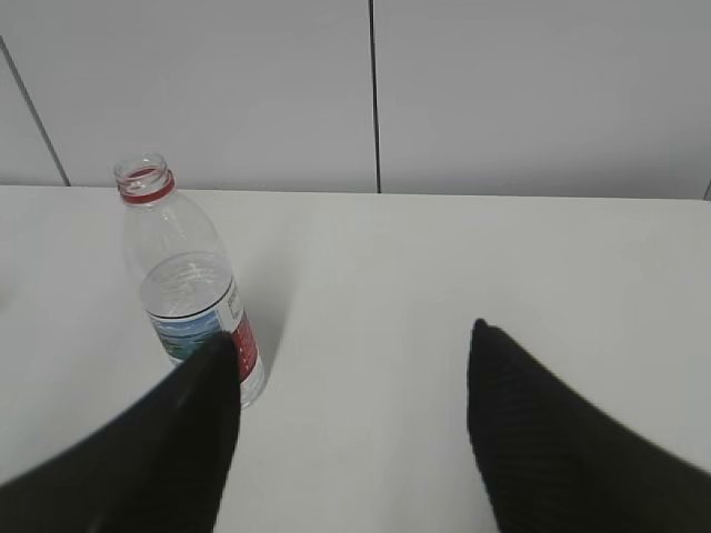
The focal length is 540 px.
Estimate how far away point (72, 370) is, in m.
0.48
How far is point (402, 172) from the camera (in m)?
0.65
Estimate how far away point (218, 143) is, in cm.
64.1
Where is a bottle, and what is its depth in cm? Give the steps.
Pixel: (187, 284)
Opposite edges: (142, 297), (231, 267)
Apparent size = √((231 − 142)² + (297 − 267)²) = 94 px
True size ≈ 6.0 cm
Depth = focal length × true size / apparent size = 540 × 6.0 / 94 = 34.5 cm
